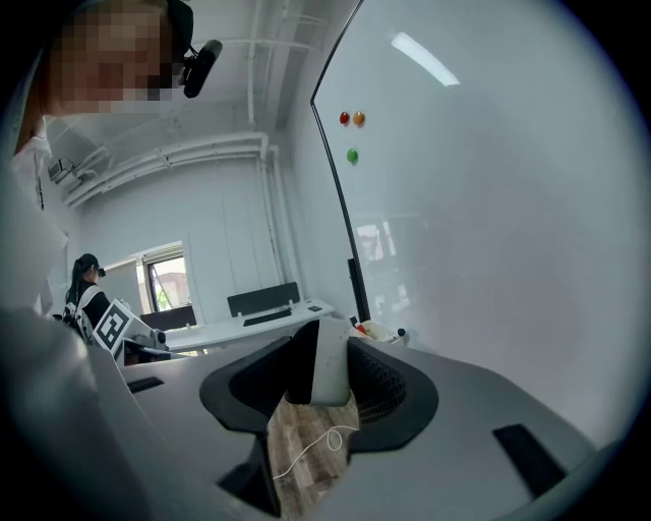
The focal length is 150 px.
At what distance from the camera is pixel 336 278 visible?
4.592 feet

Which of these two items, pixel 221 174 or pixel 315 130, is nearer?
pixel 315 130

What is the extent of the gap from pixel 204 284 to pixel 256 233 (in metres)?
0.88

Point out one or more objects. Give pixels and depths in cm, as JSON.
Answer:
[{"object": "eraser", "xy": [333, 367], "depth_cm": 8.4}]

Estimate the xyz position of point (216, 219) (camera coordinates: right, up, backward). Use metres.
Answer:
(-1.322, 0.519, -1.638)

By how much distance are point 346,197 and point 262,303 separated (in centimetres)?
160.9

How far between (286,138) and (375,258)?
2.68 m

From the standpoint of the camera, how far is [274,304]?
168.6 centimetres

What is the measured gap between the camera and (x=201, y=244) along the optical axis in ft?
5.09

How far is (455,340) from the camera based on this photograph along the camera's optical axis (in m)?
0.17

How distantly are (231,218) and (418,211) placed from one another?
2033 mm

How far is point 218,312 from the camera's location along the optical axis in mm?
1532

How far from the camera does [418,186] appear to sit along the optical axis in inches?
7.36

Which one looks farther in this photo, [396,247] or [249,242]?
[249,242]

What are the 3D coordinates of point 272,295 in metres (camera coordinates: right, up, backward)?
(-0.586, -0.398, -1.693)

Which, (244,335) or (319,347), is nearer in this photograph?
(319,347)

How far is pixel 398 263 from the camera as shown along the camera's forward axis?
259 millimetres

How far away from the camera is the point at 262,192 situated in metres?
1.87
